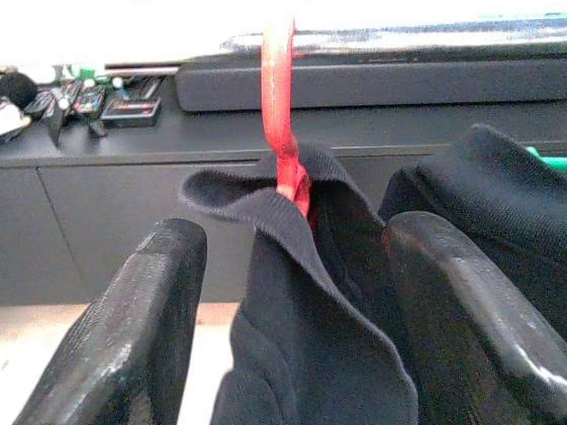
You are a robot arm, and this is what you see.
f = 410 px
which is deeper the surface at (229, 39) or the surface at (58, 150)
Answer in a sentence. The surface at (58, 150) sits farther back.
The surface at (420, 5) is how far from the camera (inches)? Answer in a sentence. Its depth is about 4.9 in.
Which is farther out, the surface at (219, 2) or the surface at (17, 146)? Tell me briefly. Probably the surface at (17, 146).
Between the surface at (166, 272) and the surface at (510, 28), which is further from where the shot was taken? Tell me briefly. The surface at (510, 28), I'd say.
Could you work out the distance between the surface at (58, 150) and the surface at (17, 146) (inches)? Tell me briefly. Looks like 3.1 in.
